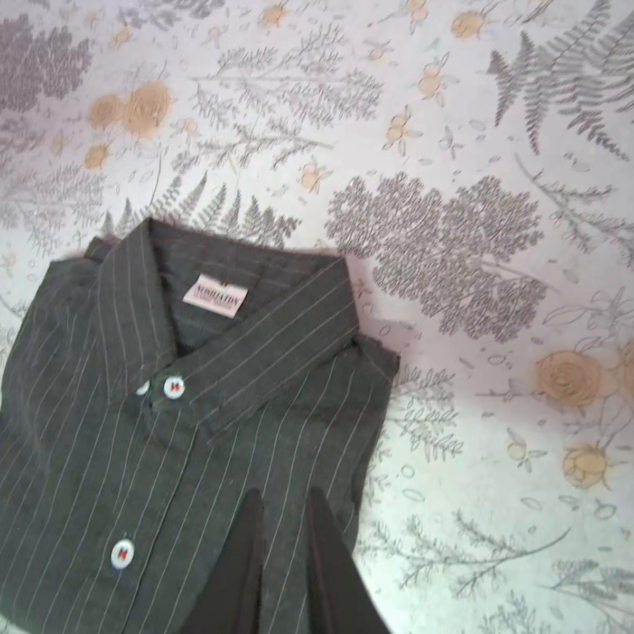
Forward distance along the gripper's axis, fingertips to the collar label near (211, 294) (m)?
0.137 metres

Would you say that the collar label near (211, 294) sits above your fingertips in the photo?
Yes

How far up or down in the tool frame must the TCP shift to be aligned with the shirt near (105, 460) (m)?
Down: 0.077 metres

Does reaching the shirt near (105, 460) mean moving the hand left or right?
Left

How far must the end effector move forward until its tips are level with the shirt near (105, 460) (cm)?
8.5 centimetres

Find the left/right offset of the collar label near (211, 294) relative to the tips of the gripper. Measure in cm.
Left: 4.3 centimetres

